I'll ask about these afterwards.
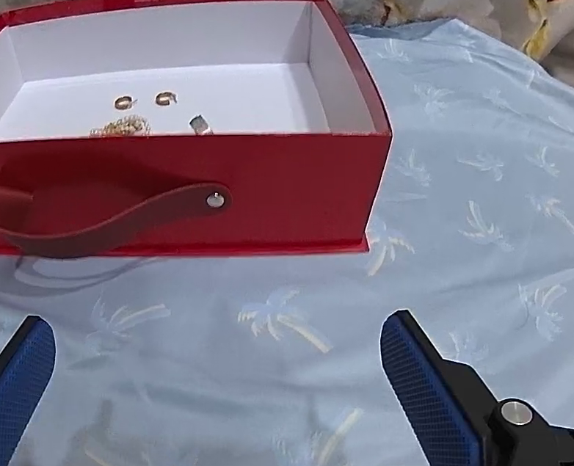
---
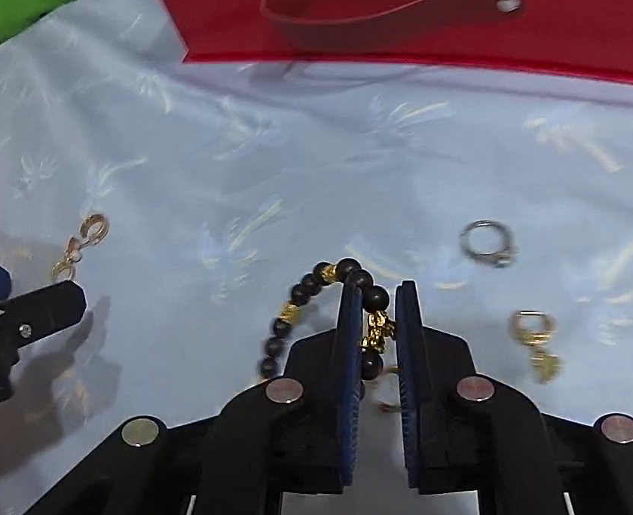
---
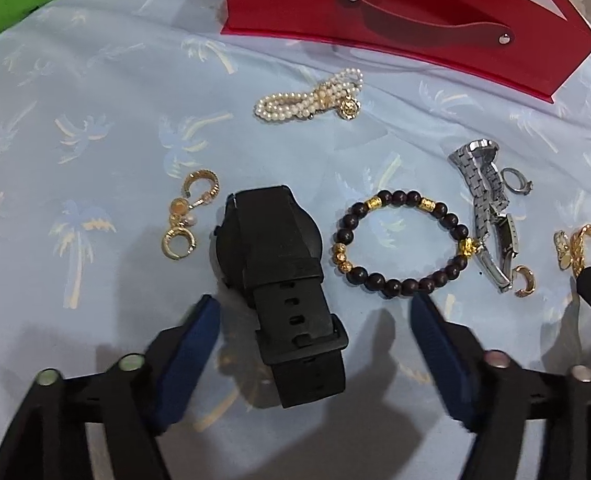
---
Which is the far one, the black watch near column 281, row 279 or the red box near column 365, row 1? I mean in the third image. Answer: red box
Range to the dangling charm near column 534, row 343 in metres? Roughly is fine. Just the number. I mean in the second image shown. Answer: 0.16
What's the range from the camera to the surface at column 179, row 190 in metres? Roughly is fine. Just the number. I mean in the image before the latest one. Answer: 0.24
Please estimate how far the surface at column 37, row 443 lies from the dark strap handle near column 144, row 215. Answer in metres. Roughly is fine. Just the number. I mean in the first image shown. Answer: 0.13
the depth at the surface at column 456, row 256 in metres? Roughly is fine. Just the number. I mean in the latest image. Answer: 0.14
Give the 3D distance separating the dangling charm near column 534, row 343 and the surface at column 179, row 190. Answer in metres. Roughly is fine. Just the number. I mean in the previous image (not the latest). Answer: 0.18
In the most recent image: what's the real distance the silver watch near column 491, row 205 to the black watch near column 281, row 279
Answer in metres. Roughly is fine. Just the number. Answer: 0.13
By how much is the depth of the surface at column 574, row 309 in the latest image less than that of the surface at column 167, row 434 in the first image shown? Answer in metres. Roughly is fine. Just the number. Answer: 0.06
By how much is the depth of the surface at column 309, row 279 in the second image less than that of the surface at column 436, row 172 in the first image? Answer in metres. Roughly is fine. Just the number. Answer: 0.20
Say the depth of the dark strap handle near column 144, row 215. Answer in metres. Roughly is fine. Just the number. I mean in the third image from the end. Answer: 0.24
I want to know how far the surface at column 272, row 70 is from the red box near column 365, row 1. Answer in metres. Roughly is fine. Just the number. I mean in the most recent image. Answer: 0.08
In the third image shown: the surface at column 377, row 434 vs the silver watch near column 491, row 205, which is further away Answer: silver watch near column 491, row 205
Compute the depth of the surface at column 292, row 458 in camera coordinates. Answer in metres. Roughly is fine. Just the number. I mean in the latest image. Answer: 0.11
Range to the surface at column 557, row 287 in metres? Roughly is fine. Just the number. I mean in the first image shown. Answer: 0.28
